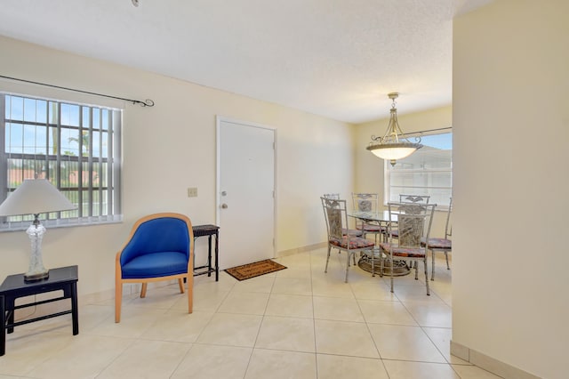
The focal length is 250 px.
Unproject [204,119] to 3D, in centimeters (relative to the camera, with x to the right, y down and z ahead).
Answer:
(-103, -90, 320)

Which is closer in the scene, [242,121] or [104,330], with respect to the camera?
[104,330]

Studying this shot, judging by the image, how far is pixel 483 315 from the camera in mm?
1604

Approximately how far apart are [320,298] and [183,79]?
9.70 feet

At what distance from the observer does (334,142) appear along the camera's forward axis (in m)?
4.84

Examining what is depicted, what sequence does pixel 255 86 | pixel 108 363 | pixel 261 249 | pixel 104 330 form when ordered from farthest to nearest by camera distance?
pixel 261 249
pixel 255 86
pixel 104 330
pixel 108 363

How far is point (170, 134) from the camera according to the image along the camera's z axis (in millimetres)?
2916

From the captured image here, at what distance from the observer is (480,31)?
1608mm

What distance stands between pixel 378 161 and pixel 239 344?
4081 millimetres

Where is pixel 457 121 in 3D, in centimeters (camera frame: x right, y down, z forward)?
(119, -47, 170)

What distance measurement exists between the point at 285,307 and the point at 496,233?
1.79 m

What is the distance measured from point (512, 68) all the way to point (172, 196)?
10.4 ft

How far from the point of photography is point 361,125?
5.16m

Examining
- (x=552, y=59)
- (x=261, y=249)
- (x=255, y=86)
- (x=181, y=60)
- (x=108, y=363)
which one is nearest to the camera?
(x=552, y=59)

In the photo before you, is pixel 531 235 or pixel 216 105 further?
pixel 216 105

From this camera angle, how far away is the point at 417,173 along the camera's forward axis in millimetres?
4398

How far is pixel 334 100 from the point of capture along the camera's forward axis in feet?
12.0

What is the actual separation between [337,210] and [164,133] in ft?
7.51

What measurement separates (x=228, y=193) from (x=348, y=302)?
2.02m

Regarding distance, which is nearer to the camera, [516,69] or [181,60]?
[516,69]

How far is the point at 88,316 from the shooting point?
2.20 m

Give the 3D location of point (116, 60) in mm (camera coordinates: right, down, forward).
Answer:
(-1693, -1300, 2488)

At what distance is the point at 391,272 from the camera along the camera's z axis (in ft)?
8.91
